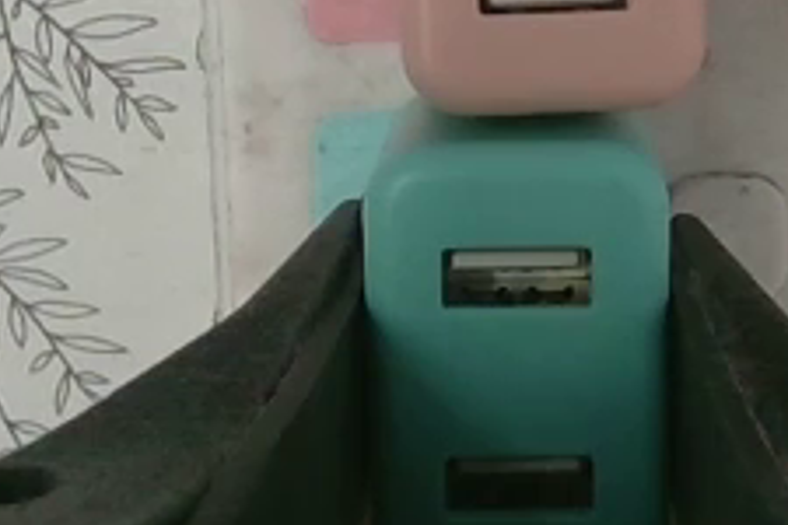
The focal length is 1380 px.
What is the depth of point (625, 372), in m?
0.12
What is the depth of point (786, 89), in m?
0.16
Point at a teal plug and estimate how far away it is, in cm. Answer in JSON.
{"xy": [513, 236], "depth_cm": 11.6}
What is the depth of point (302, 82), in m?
0.16
